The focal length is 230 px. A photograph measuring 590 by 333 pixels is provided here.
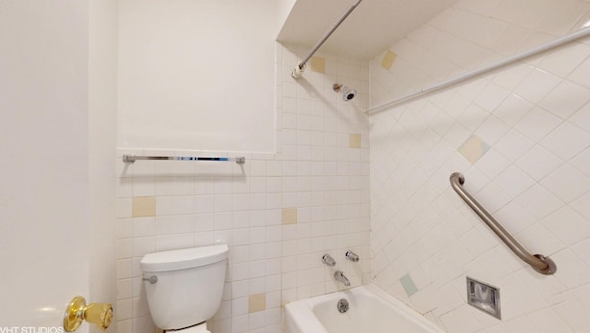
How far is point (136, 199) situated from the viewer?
3.75ft

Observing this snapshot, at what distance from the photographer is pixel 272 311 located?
4.55 ft

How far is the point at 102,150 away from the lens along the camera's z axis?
0.95 meters

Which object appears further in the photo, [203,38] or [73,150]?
[203,38]

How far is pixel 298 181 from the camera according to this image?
4.86ft

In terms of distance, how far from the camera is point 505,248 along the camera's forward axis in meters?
0.97

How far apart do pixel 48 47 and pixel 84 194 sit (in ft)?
0.95

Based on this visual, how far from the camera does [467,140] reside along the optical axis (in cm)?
112

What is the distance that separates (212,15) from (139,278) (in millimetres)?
1478

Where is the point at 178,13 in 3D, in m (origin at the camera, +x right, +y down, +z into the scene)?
(-0.65, -0.84, 1.26)

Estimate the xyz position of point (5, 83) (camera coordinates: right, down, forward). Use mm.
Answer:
(-356, -102, 277)

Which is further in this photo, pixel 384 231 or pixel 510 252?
pixel 384 231

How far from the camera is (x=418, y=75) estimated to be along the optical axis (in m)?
1.36

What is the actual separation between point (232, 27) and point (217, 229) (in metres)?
1.19

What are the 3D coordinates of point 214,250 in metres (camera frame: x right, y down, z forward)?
(-0.41, 0.43, 1.17)

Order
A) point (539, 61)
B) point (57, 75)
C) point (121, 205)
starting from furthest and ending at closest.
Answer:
point (121, 205)
point (539, 61)
point (57, 75)

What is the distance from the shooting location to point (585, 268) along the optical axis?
30.7 inches

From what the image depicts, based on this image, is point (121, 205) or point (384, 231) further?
point (384, 231)

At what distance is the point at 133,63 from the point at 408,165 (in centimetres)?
163

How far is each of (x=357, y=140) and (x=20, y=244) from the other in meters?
1.62

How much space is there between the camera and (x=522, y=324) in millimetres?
925

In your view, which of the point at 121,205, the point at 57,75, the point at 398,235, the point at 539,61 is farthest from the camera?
the point at 398,235

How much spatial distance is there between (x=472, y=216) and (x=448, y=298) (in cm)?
45
